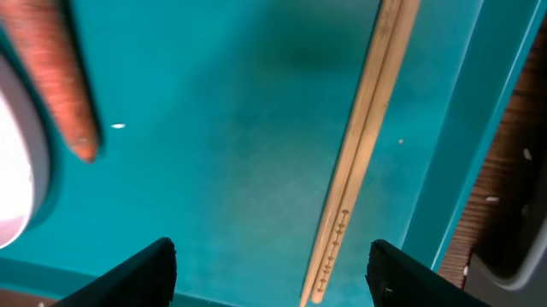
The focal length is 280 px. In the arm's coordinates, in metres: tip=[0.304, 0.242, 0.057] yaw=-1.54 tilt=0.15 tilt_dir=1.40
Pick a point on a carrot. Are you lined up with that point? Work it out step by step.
Carrot: at (31, 17)
Where the gripper would land: (287, 174)
Gap right in the picture ≈ -0.113 m
Gap up in the picture ≈ 0.077 m
Picture right, in the arm's axes = (cos(yaw), sin(yaw)) = (cos(-1.54), sin(-1.54)) = (0.031, -1.000)
Picture up, in the arm's axes = (-sin(yaw), cos(yaw)) = (1.000, 0.031)
Move = gap right × picture right + gap up × picture up = -0.113 × (0.031, -1.000) + 0.077 × (1.000, 0.031) = (0.073, 0.115) m
Target = tip + move = (0.304, 0.242) + (0.073, 0.115) = (0.377, 0.357) m
Length of the move = √(0.073² + 0.115²) = 0.136 m
Lined up (within 0.02 m)? 0.136 ≥ 0.02, so no
